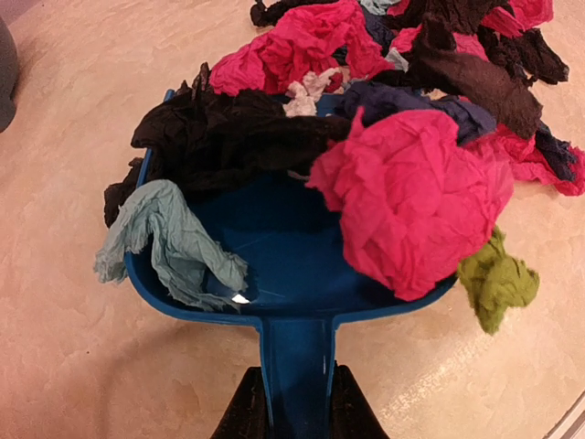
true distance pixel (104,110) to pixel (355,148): 21.7 cm
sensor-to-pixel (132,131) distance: 19.8 cm
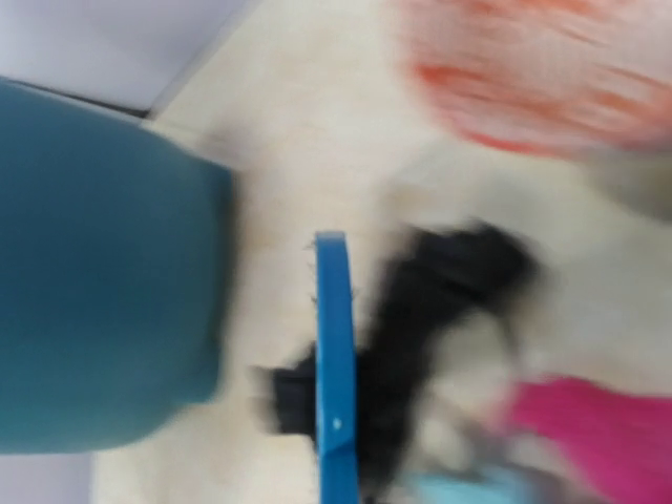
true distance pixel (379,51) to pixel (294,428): 16.3 cm
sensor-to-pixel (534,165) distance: 15.3 cm
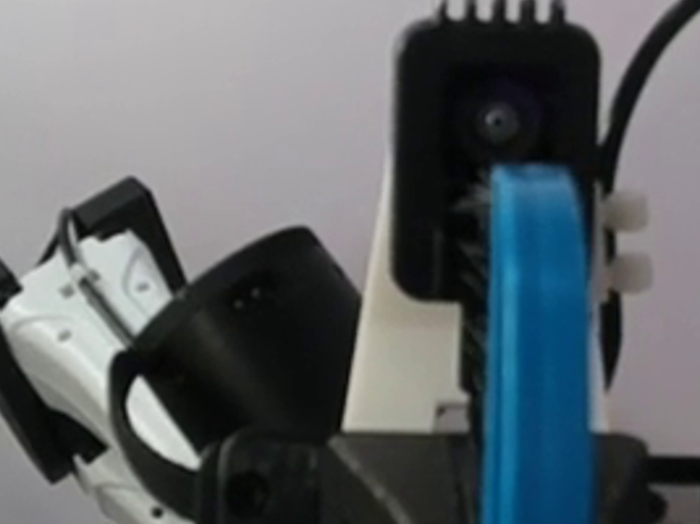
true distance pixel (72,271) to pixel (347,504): 34.1 cm
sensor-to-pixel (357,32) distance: 69.1 cm
